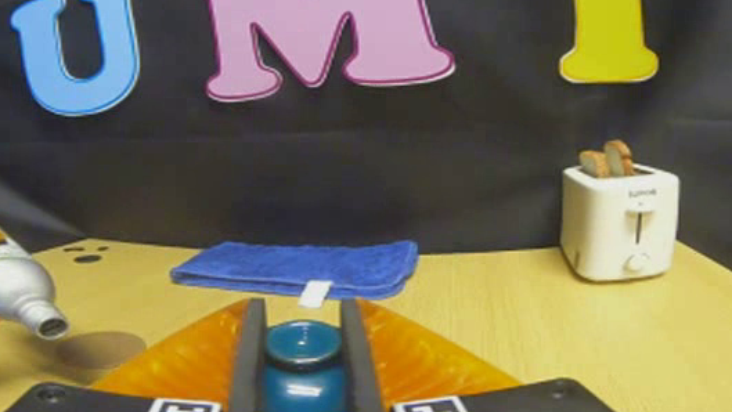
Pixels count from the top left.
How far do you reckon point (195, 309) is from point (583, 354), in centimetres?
43.4
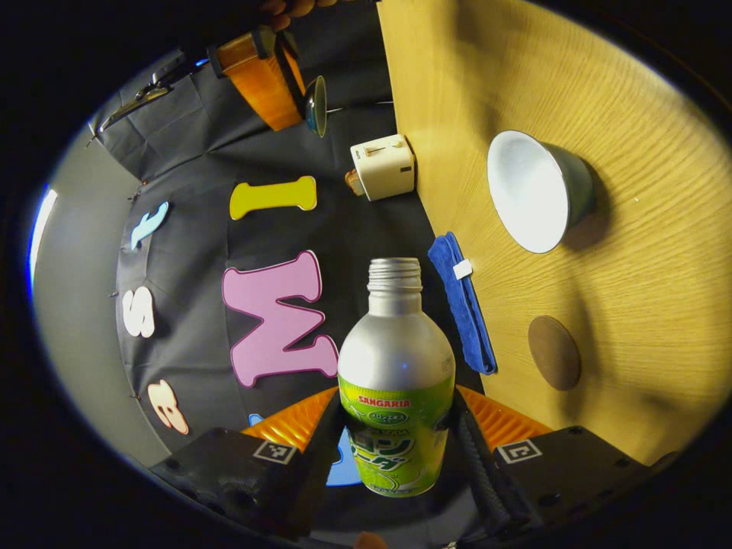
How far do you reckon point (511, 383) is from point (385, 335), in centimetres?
34.6
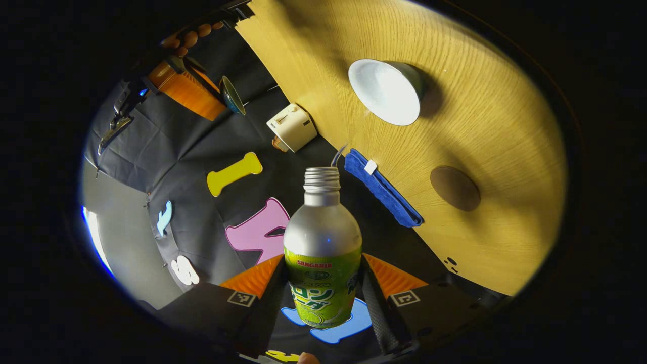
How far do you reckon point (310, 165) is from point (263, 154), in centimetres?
26.9
